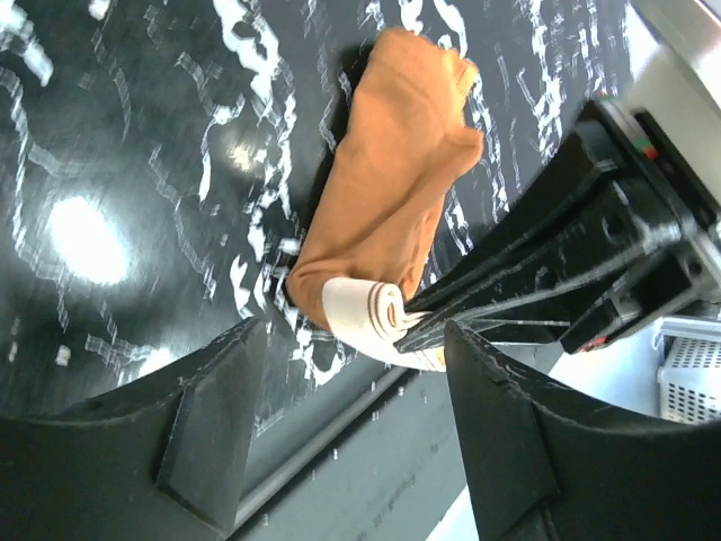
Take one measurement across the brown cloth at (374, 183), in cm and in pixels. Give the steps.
Actual size ≈ 6.7 cm
Edges: (334, 166), (442, 211)
Size in the image = √((442 - 334)² + (211 - 166)²) = 117 px
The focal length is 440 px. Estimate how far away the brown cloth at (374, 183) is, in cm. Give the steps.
Distance from the camera = focal length · actual size / size in the image = 440 · 6.7 / 117 = 25.2 cm
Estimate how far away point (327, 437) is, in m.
0.259
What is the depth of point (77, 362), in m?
0.166
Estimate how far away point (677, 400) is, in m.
0.699
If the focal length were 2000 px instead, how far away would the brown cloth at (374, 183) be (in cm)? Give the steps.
Distance from the camera = focal length · actual size / size in the image = 2000 · 6.7 / 117 = 114.5 cm
